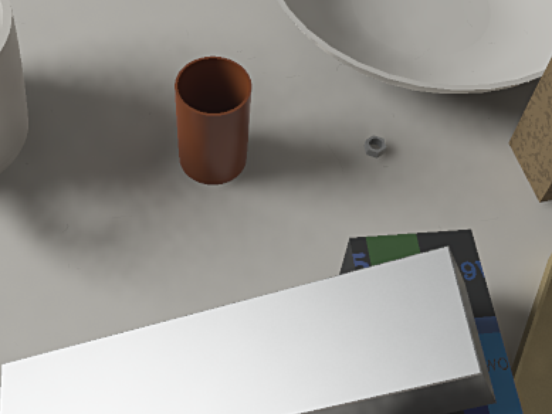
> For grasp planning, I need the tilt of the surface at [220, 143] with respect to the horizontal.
90°
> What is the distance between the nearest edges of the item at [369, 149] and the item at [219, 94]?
6.0 centimetres
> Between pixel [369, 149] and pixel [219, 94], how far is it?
8.1 centimetres
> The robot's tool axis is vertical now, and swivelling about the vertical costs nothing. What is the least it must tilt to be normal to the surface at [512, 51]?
30°
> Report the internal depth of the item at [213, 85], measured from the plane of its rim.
5.0 centimetres
